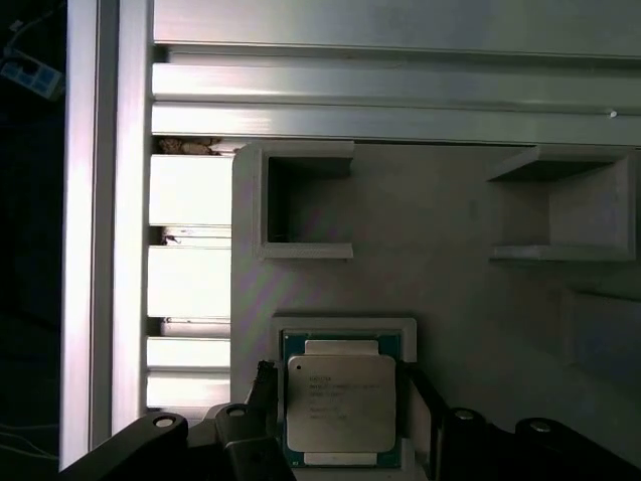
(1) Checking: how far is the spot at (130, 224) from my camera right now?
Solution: about 6.8 in
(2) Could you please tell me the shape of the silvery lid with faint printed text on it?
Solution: Nearly square, with rounded corners
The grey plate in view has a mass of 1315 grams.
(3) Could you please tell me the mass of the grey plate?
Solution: 1315 grams
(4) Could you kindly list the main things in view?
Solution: A computer processor, a grey fixture with raised holders, silvery metal rails and black gripper fingers are in view.
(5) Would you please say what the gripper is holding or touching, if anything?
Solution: Its black fingers are on either side of a computer processor, but it isn't clear whether they are touching it.
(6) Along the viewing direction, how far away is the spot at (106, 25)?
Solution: about 6.8 in
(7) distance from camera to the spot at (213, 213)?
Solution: about 6.8 in
